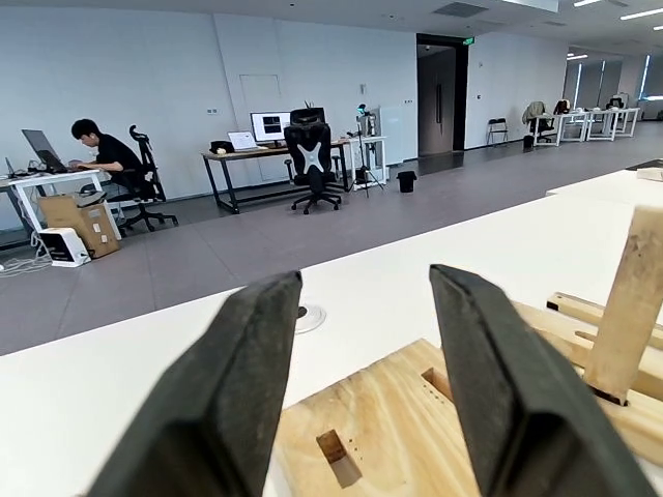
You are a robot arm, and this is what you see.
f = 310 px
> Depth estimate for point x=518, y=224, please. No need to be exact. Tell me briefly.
The depth is 0.63 m.
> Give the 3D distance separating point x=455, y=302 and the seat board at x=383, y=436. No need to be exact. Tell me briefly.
0.15 m or so.
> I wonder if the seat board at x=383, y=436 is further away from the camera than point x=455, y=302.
Yes
